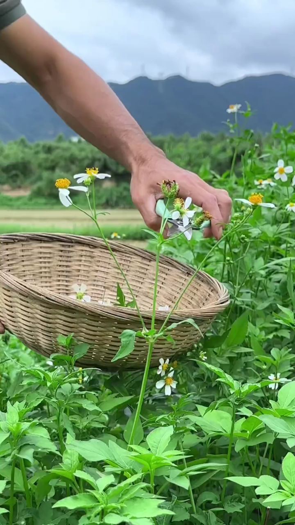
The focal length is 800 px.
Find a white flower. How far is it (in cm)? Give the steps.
Pixel: (256, 201)
Edges: (234, 199), (274, 204)
Size in the image = √((274 - 234)² + (204 - 199)²) = 40 px
Real size ≈ 4.4 cm
Depth = focal length × real size / size in the image = 800 × 4.4 / 40 = 88.0 cm
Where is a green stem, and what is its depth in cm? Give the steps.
Pixel: (200, 267)
Edges: (159, 331), (251, 213)
Size in the image = √((251 - 159)² + (331 - 213)²) = 150 px
Real size ≈ 14.7 cm
Depth = focal length × real size / size in the image = 800 × 14.7 / 150 = 78.4 cm
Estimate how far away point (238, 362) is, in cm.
91.3
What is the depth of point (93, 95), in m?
1.055
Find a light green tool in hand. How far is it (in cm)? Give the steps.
Pixel: (177, 223)
Edges: (155, 209), (203, 229)
Size in the image = √((203 - 155)² + (229 - 209)²) = 52 px
Real size ≈ 5.4 cm
Depth = focal length × real size / size in the image = 800 × 5.4 / 52 = 83.1 cm
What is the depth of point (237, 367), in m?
0.912
